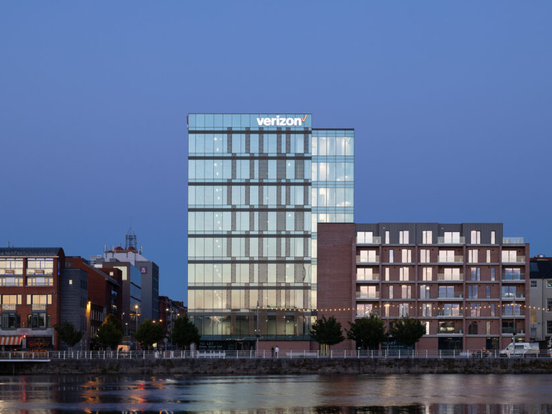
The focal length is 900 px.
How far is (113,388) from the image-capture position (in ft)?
255

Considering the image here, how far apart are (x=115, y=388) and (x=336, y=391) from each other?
19325 millimetres

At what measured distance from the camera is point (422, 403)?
5803 centimetres

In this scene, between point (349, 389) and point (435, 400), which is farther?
point (349, 389)

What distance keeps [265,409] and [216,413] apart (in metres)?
3.62

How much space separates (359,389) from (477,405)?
18.9 meters

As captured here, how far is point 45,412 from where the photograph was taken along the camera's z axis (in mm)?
52611

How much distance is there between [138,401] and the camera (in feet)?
199

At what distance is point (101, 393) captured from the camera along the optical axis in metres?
69.6

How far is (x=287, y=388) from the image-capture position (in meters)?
76.9

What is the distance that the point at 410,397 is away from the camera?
63836 mm

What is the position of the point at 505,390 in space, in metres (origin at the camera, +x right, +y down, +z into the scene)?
(18.60, 14.83, 73.01)

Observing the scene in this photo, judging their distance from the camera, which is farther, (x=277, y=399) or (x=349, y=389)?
(x=349, y=389)

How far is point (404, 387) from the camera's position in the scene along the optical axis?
78096 mm

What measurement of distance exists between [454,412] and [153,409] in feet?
58.6

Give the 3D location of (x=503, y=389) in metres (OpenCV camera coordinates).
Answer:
(18.63, 14.98, 74.01)

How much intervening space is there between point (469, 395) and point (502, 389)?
8.87 meters

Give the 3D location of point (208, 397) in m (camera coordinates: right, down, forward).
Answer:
(-4.88, 13.73, 65.04)

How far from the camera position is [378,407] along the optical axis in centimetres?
5551

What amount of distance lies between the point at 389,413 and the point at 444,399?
12.4 m
